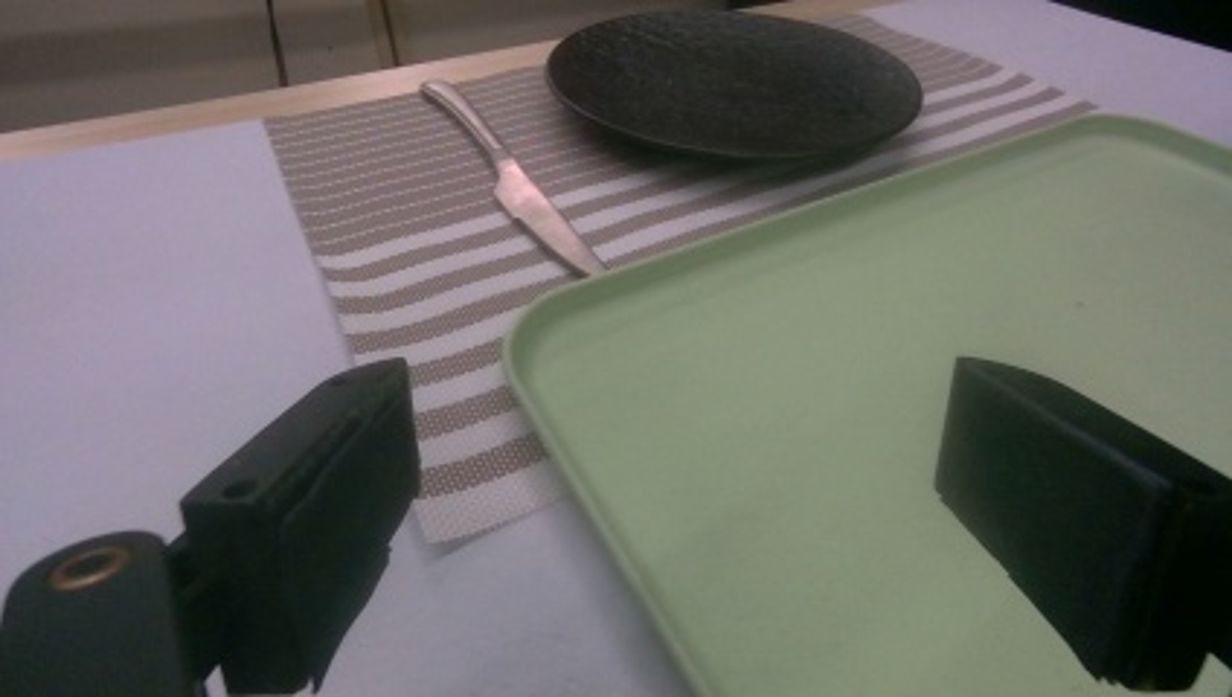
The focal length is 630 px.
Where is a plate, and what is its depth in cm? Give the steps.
Pixel: (722, 82)
Edges: (547, 72), (921, 97)
Size in pixels = sqrt((921 - 547)^2 + (97 - 72)^2) = 375 px
Physical size ≈ 20.2 cm
Depth = focal length * physical size / size in pixels = 630 * 20.2 / 375 = 33.9 cm
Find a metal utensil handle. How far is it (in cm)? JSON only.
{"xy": [437, 91], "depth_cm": 37.6}
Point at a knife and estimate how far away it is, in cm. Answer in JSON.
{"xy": [518, 196], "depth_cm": 29.4}
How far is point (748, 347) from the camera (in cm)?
22.6
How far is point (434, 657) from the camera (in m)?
0.152
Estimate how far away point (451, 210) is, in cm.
28.9
